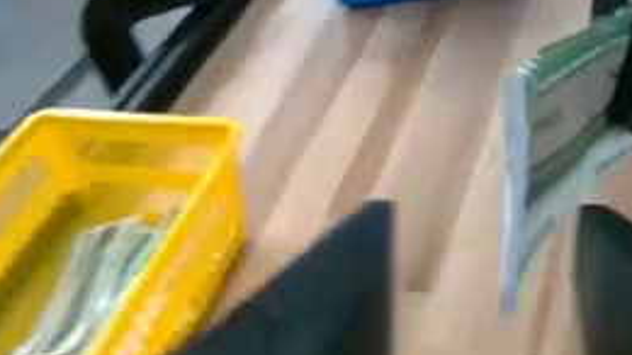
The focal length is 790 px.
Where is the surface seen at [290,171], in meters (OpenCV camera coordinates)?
(-0.011, -0.004, 0.396)

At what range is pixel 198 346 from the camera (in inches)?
2.76

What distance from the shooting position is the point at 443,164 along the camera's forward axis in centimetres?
36.9

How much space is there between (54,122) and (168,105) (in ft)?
0.316

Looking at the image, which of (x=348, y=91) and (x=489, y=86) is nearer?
(x=489, y=86)

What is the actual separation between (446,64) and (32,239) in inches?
8.75

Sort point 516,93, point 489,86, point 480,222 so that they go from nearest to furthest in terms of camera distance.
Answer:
point 516,93, point 480,222, point 489,86

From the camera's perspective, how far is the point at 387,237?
0.312ft

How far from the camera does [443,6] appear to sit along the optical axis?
1.542 feet

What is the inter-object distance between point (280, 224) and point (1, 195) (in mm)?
120

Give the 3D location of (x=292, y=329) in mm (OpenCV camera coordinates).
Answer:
(-2, 13, 71)

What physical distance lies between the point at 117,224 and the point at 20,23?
7.752ft

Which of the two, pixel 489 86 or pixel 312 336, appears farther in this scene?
pixel 489 86

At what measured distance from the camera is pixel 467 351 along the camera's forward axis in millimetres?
293

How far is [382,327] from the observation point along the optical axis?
0.088m

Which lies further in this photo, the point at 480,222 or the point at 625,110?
the point at 480,222

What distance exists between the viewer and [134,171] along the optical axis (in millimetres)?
374

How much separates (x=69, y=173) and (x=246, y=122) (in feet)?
0.311

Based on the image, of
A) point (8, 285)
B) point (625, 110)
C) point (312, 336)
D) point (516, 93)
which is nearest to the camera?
point (312, 336)

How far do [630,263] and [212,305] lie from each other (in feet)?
0.903

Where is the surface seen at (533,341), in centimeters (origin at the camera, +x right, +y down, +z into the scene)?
(8.1, 6.0, 28.8)

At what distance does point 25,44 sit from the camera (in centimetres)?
243.8

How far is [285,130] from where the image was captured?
0.421m
